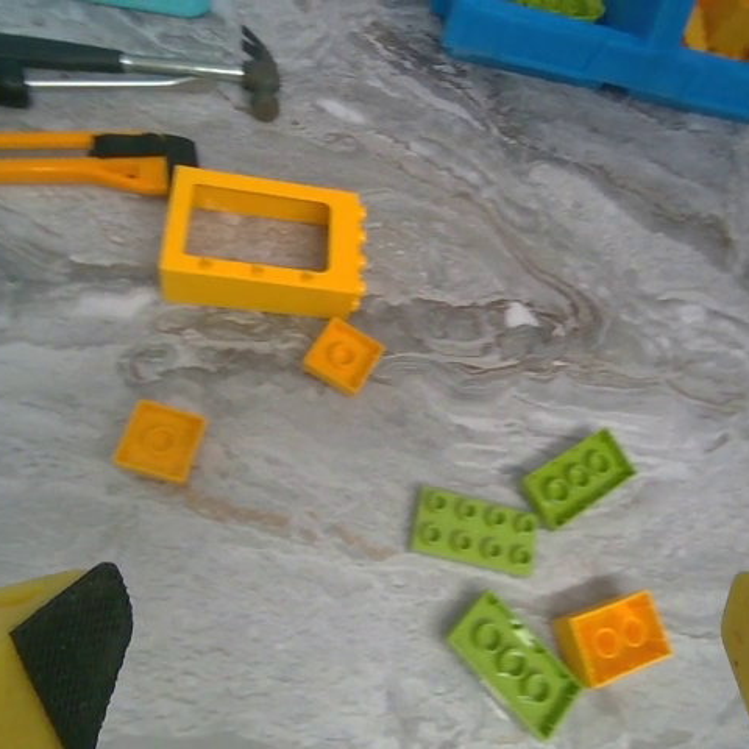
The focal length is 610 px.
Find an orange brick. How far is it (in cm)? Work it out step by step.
Location: (610, 640)
Opposite edges: (563, 658), (660, 623)
Span in pixels = sqrt((660 - 563)**2 + (658 - 623)**2) = 103 px
Actual span ~ 5.2 cm
Distance from the camera = focal length * actual span / span in pixels = 610 * 5.2 / 103 = 30.8 cm
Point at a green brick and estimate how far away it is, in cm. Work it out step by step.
Location: (461, 529)
Opposite edges: (415, 517), (534, 546)
Span in pixels = sqrt((534 - 415)**2 + (546 - 517)**2) = 122 px
Actual span ~ 6.3 cm
Distance from the camera = focal length * actual span / span in pixels = 610 * 6.3 / 122 = 31.5 cm
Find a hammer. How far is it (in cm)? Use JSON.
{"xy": [256, 77], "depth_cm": 37.2}
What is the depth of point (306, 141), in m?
0.384
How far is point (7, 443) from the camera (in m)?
0.271
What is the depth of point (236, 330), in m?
0.322
